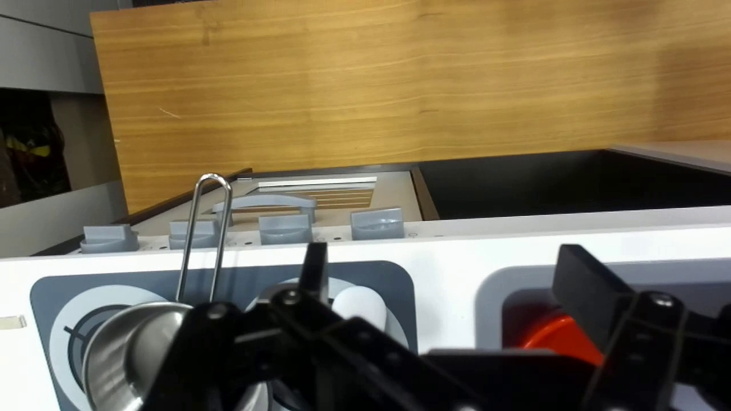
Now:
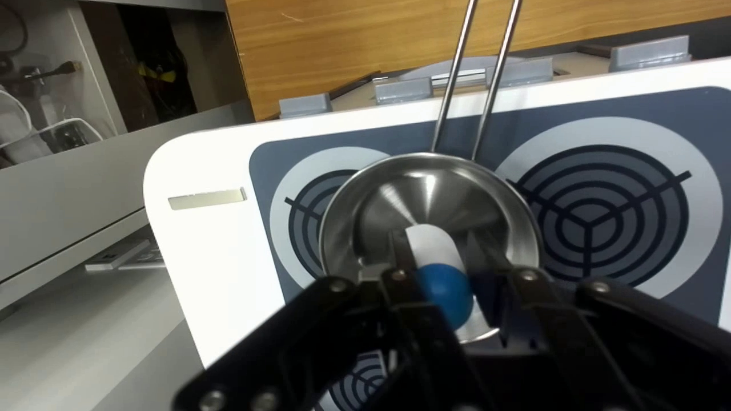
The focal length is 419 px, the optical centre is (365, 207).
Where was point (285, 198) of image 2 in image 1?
[64, 327]
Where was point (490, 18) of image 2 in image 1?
[347, 133]
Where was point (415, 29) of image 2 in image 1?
[283, 135]
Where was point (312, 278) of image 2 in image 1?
[89, 405]
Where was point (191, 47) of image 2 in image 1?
[71, 123]
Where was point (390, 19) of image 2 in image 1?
[261, 124]
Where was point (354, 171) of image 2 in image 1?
[123, 307]
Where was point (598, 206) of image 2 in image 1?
hidden
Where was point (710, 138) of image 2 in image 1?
[393, 296]
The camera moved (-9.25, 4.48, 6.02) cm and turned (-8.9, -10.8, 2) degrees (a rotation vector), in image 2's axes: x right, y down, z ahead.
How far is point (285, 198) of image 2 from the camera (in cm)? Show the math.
In image 1: (64, 327)
Lens distortion: small
With the camera's turn undone = (64, 327) rotated by (8.9, 10.8, -2) degrees = (180, 258)
Parallax in x = 180 - 285 = -105 px
Pixels from centre = 180 - 365 = -185 px
Depth = (focal length * move right - pixels from centre * move ahead) / parallax = (419 * (-9.25) - (-185) * 6.02) / (-105) = (-3875.75 - (-1113.7)) / (-105) = -2762.05 / (-105) = 26.3 cm
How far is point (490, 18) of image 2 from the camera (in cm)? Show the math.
In image 1: (347, 133)
Lens distortion: small
With the camera's turn undone = (347, 133) rotated by (8.9, 10.8, -2) degrees = (424, 61)
Parallax in x = 424 - 490 = -66 px
Pixels from centre = 424 - 365 = 59 px
Depth = (focal length * move right - pixels from centre * move ahead) / parallax = (419 * (-9.25) - 59 * 6.02) / (-66) = (-3875.75 - 355.18) / (-66) = -4230.93 / (-66) = 64.1 cm
